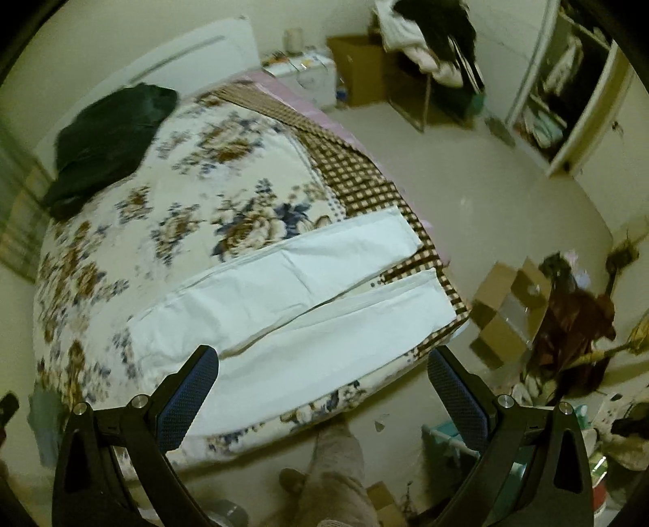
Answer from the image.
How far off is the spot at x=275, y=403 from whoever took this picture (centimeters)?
59.3 cm
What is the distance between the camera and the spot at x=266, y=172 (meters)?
0.896 m
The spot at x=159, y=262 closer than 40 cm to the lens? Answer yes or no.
no
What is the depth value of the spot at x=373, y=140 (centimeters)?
201.4 cm
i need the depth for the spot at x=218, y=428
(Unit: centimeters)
55.2 cm
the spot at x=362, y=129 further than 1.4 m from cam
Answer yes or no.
yes
